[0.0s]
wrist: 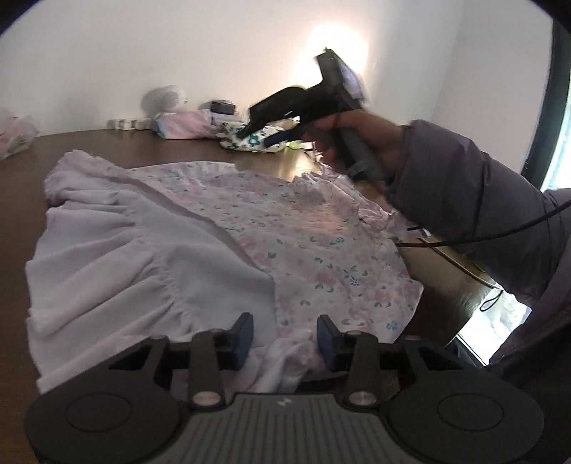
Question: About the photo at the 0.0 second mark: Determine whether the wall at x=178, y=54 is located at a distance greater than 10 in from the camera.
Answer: yep

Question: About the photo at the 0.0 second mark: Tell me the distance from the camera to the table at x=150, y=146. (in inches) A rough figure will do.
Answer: 19

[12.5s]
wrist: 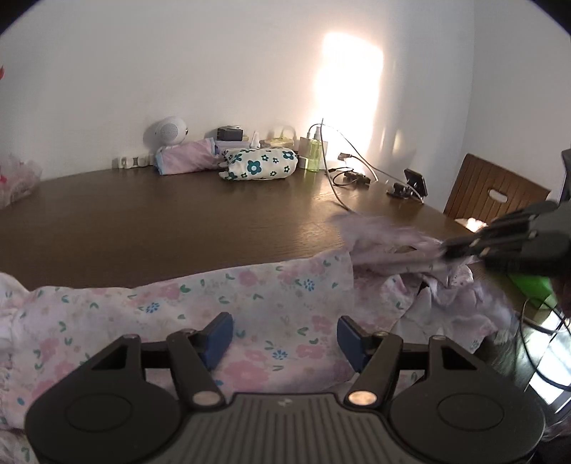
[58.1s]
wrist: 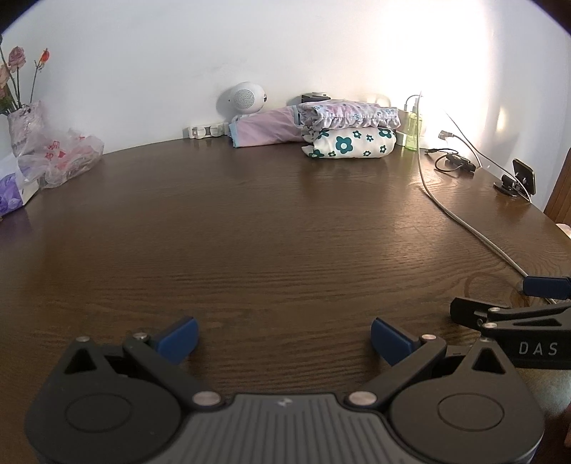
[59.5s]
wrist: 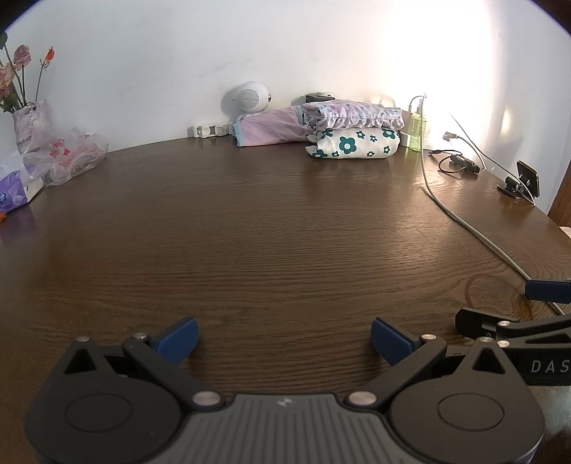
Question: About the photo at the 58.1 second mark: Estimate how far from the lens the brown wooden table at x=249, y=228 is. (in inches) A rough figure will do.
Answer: 10

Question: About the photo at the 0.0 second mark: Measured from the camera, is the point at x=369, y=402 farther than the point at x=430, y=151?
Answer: nope

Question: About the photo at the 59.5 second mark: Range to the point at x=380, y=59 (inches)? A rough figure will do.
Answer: 21

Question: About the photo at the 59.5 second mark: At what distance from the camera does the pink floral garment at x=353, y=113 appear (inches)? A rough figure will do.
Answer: 15

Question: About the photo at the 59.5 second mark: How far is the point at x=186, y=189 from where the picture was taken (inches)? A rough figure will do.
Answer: 14

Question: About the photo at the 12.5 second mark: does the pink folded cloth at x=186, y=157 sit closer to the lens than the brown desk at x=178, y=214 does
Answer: nope

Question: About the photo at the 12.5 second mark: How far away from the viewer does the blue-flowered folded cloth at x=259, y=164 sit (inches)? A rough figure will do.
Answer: 21

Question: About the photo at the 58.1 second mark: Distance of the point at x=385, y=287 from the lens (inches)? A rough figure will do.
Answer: 8

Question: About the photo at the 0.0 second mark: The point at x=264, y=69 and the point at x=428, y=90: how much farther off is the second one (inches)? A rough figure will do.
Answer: 16

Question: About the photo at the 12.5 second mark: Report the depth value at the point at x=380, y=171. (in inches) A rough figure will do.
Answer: 38

